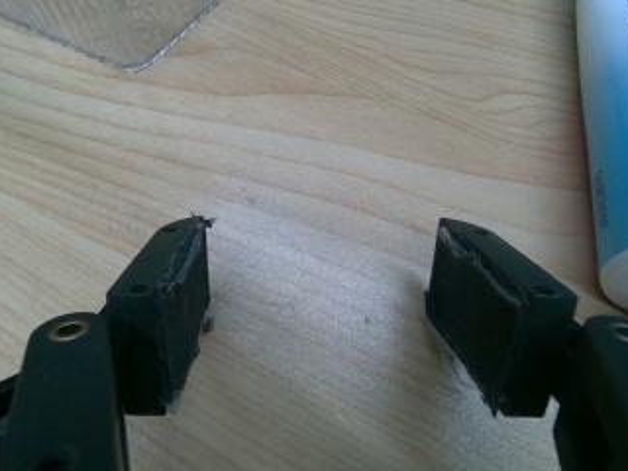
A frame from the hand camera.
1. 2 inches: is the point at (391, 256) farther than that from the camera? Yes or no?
Yes.
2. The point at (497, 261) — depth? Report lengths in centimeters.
It's 7.6 centimeters away.
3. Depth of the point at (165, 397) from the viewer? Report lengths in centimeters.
Roughly 6.8 centimeters.
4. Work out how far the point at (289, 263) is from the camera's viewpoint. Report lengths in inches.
Estimated at 4.5 inches.
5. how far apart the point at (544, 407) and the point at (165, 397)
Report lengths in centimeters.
6.2 centimeters
